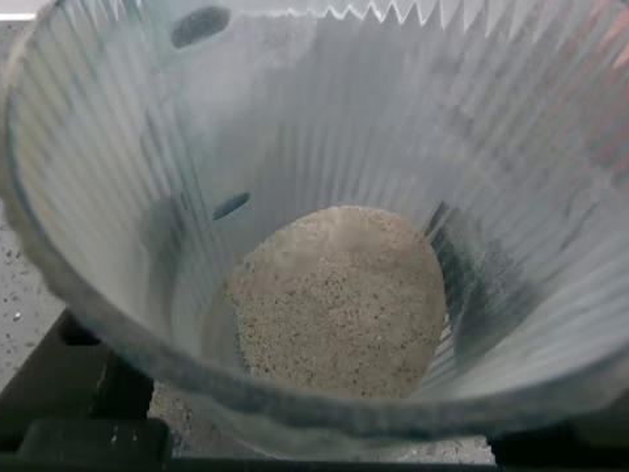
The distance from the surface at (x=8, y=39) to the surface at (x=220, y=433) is 25.2 centimeters.
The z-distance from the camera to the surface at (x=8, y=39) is 22.9 centimeters.
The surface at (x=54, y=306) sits 15.9 centimeters from the camera.
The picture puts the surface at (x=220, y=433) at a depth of 14.5 centimeters.
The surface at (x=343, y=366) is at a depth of 15.0 centimeters.
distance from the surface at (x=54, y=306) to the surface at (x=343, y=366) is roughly 11.6 centimeters
